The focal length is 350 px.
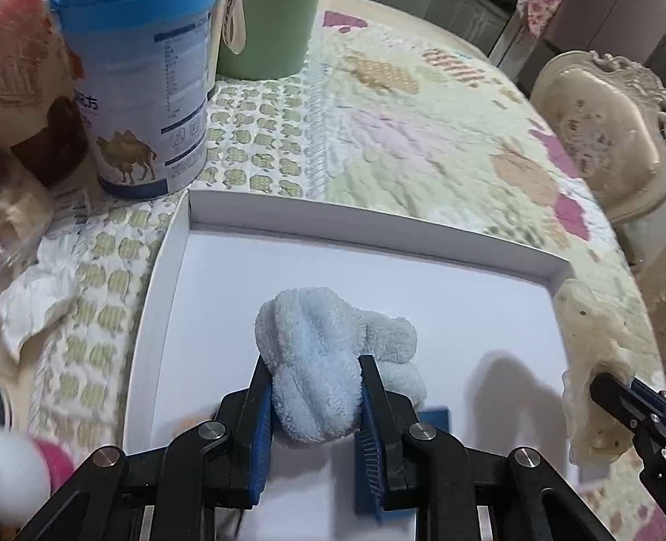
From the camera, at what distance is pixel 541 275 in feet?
0.98

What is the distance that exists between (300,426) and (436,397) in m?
0.15

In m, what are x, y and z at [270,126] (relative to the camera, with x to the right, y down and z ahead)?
(-0.057, -0.136, 0.307)

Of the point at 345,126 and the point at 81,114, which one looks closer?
the point at 81,114

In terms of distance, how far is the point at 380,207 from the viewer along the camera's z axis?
289mm

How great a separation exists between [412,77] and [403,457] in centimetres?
50.9

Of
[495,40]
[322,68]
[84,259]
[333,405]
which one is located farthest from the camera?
[495,40]

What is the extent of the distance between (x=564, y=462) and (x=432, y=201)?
26.1 centimetres

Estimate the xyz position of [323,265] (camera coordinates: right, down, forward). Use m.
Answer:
(-0.006, -0.004, 0.243)

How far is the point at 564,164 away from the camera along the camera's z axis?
0.46m

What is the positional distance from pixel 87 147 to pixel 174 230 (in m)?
0.16

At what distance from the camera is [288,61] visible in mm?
351

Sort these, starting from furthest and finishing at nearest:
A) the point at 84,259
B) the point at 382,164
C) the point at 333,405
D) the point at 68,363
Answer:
the point at 382,164 > the point at 84,259 > the point at 68,363 > the point at 333,405

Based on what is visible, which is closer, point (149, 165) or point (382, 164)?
point (149, 165)

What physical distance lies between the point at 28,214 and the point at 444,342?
29.9 cm

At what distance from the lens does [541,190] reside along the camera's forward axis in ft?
1.28

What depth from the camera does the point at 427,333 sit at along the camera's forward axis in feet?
0.78

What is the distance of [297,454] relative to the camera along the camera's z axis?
17.6cm

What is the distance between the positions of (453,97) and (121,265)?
0.48 m

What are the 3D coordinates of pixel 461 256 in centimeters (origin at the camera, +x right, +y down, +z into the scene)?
(10.5, -1.2, 27.5)

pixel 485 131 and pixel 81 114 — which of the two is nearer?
pixel 81 114

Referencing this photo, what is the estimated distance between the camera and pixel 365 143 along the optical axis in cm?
32.9

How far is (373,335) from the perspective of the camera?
12.6 centimetres
